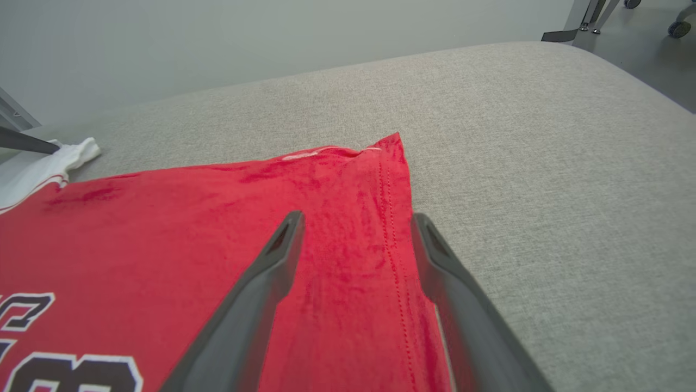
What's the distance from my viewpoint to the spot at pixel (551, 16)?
452 millimetres
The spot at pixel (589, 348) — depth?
108 millimetres
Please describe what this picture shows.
A piece of red fabric with dark, white-outlined lettering lies spread out beneath the two dark fingers of a gripper, with some white fabric at the left edge.
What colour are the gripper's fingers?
The gripper's fingers are dark grey.
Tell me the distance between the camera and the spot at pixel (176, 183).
189 millimetres
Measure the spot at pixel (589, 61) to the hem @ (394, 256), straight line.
326 millimetres
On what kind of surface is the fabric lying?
A speckled grey surface
